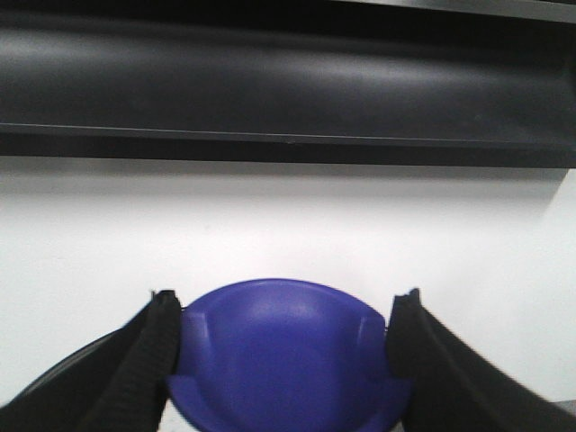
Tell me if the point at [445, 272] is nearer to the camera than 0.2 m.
no
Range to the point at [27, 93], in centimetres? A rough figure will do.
31
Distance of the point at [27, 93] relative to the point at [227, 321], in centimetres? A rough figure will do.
27
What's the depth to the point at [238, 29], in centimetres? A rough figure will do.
34
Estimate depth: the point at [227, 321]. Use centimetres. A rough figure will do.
12
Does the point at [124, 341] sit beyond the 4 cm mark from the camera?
yes
